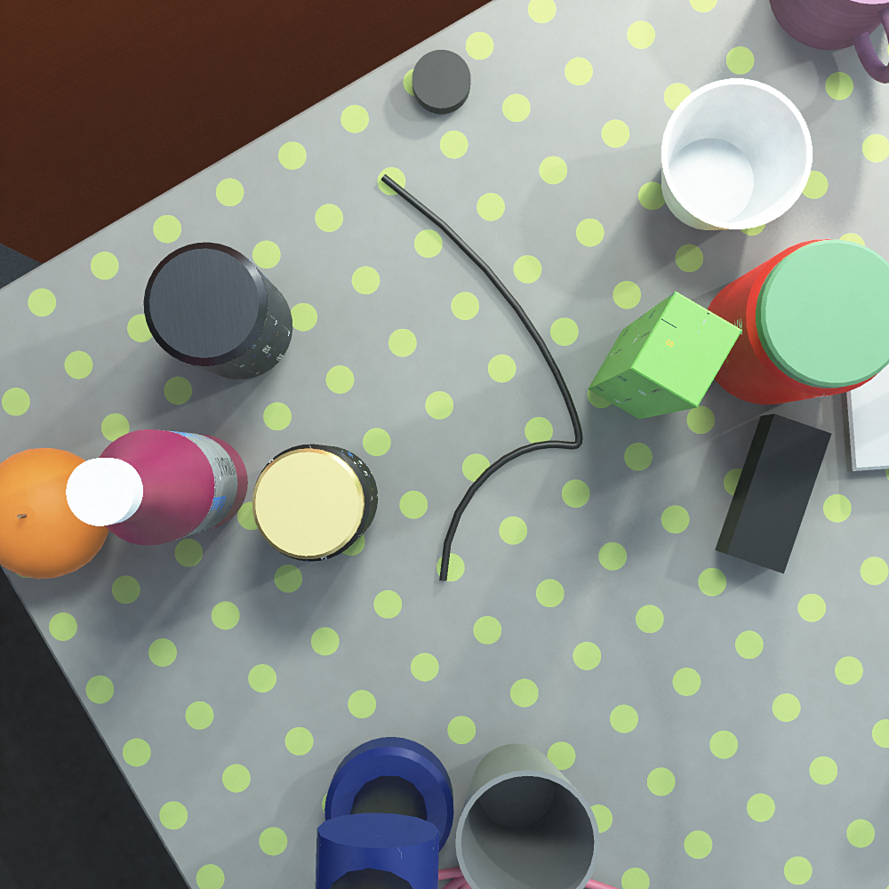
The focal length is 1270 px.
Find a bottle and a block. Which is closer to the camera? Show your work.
Bottle: pixel (159, 486), depth ≈ 61.2 cm
Block: pixel (772, 492), depth ≈ 76.2 cm
Depths: 61.2 < 76.2
Closer: bottle
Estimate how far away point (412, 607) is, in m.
0.79
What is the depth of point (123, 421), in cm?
79.5
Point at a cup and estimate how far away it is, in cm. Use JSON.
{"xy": [734, 156], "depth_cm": 79.3}
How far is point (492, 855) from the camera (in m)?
0.73
